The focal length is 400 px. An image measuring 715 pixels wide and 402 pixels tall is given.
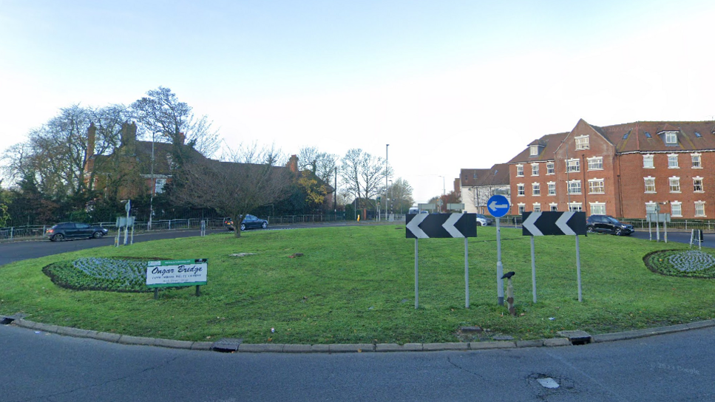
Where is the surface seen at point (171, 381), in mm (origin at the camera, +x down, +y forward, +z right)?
(2390, 5392, -2431)

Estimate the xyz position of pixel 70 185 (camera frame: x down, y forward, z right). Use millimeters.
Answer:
(-1453, 42765, -28794)

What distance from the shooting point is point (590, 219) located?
33.4 meters

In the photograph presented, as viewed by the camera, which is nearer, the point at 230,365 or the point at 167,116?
the point at 230,365

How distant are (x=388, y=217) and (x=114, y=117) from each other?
36.4 m

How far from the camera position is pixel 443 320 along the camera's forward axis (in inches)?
297

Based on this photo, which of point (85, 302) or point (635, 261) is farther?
point (635, 261)

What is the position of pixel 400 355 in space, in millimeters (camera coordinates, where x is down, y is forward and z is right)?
(2416, 6094, 684)

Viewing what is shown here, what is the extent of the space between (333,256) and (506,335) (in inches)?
392

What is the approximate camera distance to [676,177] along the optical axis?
146 ft

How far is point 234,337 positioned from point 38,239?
1424 inches

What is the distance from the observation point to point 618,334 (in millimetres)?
6546

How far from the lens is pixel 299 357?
6.15 meters

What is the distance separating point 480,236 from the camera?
2310 cm

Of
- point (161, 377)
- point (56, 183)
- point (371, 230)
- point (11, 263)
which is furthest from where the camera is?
point (56, 183)

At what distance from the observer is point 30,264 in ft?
55.5

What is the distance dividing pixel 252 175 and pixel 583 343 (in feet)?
71.4

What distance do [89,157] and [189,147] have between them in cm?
955

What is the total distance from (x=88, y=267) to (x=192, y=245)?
6.36 meters

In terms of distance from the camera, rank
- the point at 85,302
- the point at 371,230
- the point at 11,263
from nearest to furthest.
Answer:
the point at 85,302, the point at 11,263, the point at 371,230

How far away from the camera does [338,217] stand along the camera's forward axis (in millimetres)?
64363

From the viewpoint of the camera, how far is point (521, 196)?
5770 cm

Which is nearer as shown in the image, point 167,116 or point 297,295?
point 297,295
